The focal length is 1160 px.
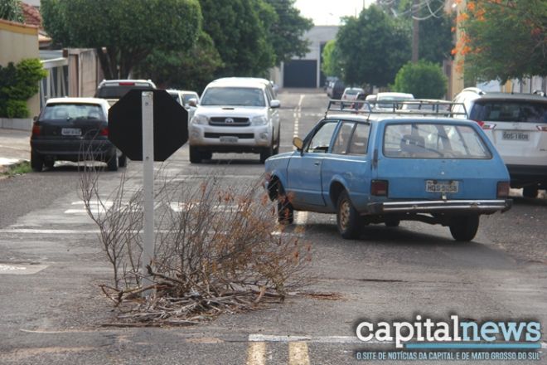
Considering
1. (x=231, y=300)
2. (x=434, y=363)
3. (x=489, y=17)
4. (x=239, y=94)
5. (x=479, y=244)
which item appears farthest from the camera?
(x=239, y=94)

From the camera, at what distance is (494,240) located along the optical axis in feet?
48.2

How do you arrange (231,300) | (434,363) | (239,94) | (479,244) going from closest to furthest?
(434,363) < (231,300) < (479,244) < (239,94)

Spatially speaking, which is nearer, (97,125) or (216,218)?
(216,218)

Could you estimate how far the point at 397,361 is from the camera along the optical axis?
7.70 m

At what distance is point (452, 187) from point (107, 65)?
35.1 metres

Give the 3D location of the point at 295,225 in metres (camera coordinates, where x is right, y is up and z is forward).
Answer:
(0.30, -0.58, 15.81)

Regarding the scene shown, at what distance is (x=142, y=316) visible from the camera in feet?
29.1

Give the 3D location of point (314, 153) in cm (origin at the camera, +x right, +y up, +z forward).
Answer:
(54, 37, 1521)

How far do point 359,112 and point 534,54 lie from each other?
671 centimetres

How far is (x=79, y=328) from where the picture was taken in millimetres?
8695

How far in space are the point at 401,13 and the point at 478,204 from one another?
6282 centimetres

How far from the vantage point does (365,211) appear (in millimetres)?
13664

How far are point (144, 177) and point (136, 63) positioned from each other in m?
40.4

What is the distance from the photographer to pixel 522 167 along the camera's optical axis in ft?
62.5

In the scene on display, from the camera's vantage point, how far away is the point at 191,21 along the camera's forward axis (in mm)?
47406

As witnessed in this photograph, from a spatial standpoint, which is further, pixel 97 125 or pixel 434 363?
pixel 97 125

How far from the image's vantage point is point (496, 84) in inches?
1843

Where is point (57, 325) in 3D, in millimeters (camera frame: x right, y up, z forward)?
(-1647, -1091, 8852)

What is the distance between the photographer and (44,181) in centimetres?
2217

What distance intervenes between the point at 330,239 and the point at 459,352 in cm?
644

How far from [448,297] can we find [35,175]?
14887 mm

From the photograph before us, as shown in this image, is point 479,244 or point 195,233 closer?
point 195,233
